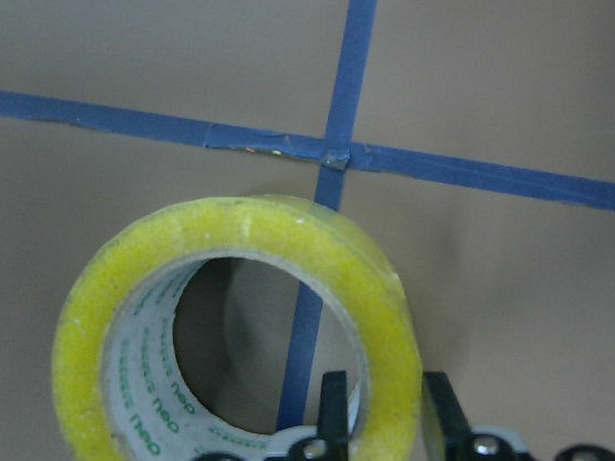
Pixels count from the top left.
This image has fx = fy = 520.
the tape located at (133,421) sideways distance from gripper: left by 8.1 cm
